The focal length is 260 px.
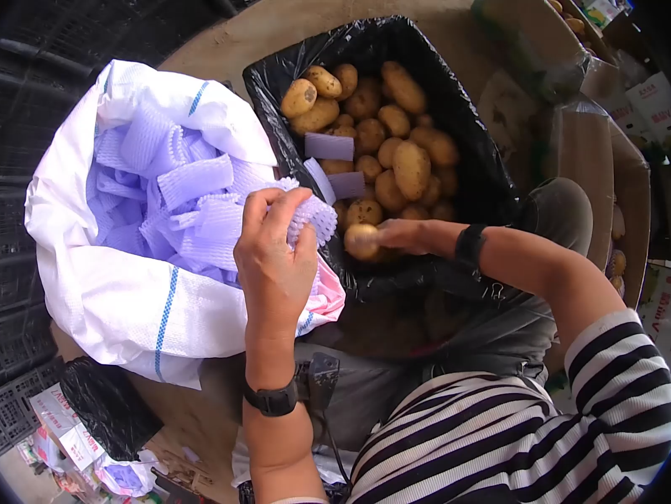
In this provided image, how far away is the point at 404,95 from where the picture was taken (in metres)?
0.45

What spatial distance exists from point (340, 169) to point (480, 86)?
617 mm

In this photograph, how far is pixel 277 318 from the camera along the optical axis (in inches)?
7.85

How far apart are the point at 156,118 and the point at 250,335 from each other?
0.895 feet

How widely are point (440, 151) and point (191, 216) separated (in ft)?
1.40

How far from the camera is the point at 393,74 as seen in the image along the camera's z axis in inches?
16.90

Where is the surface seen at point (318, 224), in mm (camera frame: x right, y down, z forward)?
(-17, -27, 257)

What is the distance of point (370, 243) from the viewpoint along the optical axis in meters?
0.39

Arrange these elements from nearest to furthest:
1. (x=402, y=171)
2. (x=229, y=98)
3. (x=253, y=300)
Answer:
1. (x=253, y=300)
2. (x=229, y=98)
3. (x=402, y=171)

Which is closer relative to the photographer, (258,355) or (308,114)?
(258,355)

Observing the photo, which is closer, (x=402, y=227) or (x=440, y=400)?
(x=440, y=400)

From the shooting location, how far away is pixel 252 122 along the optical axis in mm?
329

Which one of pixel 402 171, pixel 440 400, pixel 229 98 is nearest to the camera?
pixel 440 400

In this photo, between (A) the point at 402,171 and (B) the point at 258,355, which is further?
(A) the point at 402,171

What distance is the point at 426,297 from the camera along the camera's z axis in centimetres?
63.5

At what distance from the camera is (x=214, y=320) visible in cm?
25.6

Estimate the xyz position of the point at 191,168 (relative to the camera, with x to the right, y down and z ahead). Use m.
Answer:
(-0.179, -0.105, 0.273)

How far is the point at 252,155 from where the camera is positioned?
0.35 metres

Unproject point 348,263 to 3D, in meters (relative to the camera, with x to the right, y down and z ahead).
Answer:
(0.022, 0.020, 0.442)

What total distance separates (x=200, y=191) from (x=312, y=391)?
0.943ft

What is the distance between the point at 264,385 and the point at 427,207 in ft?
1.41

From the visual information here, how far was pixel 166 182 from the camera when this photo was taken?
259 millimetres

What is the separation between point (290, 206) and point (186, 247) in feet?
0.60
